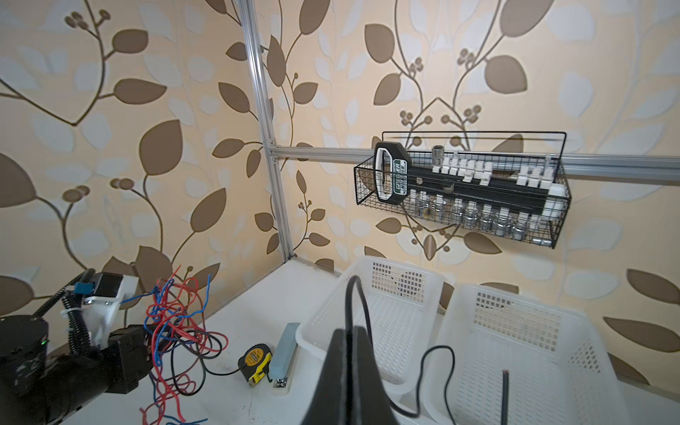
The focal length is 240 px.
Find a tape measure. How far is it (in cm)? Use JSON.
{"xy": [253, 363], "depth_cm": 53.9}
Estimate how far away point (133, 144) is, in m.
0.58
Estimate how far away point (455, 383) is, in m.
0.49
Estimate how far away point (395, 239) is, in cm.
72.5
